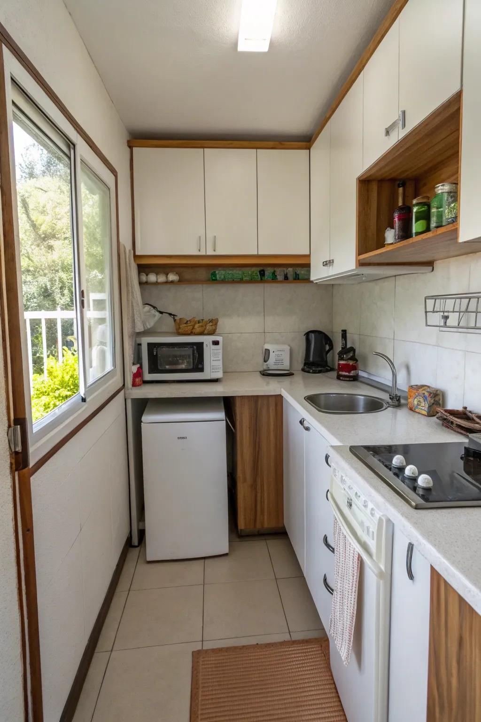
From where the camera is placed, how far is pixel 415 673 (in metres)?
0.86

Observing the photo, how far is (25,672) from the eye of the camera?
1.02 m

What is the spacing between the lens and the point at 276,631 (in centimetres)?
175

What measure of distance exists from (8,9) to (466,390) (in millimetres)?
1800

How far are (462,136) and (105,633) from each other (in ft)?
7.17

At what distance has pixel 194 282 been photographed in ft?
9.04

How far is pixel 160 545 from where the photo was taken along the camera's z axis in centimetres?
225

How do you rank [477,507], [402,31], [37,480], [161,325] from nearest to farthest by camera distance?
[477,507], [37,480], [402,31], [161,325]

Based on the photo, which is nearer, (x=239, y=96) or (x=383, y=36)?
(x=383, y=36)

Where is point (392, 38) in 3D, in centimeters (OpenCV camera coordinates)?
(52, -111, 142)

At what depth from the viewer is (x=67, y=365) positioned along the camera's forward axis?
147 centimetres

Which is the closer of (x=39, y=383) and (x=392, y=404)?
(x=39, y=383)

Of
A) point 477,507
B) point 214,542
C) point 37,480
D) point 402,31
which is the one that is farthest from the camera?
point 214,542

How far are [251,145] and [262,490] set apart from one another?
2.08m

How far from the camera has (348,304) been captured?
2.68 metres

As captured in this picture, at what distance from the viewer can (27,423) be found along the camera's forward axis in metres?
1.07

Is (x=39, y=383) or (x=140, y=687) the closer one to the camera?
(x=39, y=383)

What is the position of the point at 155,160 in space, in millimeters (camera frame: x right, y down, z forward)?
(-518, -1216, 2504)

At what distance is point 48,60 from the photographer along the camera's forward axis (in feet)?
4.18

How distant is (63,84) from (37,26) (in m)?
0.22

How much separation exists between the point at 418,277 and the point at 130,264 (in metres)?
1.51

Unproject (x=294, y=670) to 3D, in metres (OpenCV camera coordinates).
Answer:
(0.20, 1.17, 1.56)

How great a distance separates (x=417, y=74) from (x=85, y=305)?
138 cm
